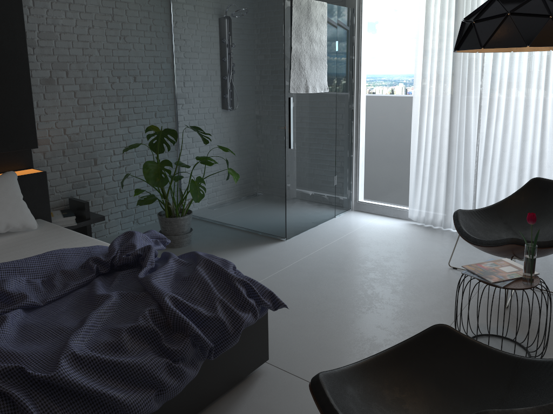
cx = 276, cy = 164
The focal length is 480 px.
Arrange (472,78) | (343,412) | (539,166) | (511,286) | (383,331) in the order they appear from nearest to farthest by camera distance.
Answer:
1. (343,412)
2. (511,286)
3. (383,331)
4. (539,166)
5. (472,78)

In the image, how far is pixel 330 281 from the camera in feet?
11.2

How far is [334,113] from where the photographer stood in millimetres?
4689

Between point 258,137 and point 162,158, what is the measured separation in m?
1.16

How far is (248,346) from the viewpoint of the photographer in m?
2.29

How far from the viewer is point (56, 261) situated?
7.71ft

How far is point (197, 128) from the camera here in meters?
4.02

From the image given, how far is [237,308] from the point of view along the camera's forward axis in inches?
80.2

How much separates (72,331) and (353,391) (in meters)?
1.05

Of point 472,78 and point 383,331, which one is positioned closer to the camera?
point 383,331

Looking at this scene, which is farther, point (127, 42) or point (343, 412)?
point (127, 42)

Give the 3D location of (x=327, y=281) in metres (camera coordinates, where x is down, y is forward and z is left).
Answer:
(0.84, 3.43, -0.37)

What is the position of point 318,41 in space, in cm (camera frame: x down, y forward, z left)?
(-111, 432, -38)

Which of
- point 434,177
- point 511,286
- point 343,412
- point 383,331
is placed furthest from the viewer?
point 434,177

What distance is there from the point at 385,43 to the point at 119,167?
2.84 metres

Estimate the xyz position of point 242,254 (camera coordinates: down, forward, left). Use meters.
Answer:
(0.75, 3.96, 0.28)

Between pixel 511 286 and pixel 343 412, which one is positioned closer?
pixel 343 412

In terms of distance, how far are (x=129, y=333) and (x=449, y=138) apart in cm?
344

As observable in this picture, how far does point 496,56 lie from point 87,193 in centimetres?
370

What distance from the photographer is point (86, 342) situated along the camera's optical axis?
5.53 ft

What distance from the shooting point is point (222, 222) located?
474 cm

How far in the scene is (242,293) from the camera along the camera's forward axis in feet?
6.74

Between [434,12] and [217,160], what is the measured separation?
7.92 feet
